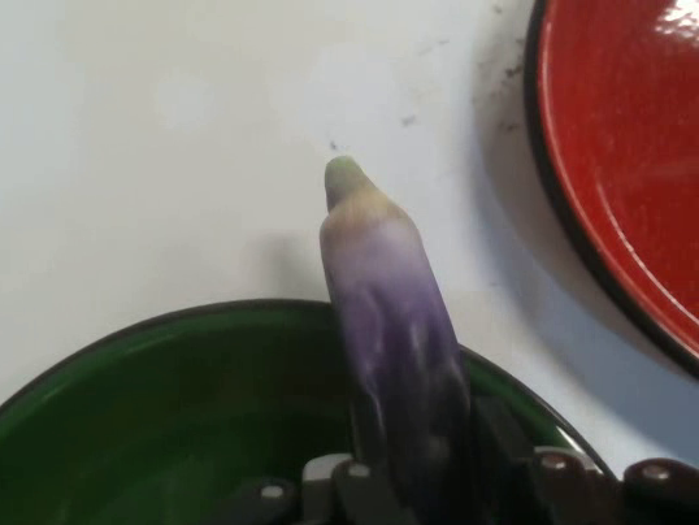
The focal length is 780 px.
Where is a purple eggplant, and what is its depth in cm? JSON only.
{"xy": [411, 409], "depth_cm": 17.6}
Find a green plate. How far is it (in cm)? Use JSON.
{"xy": [91, 473], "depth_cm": 24.4}
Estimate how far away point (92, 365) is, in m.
0.241
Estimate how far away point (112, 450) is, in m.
0.245
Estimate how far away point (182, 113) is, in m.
0.292
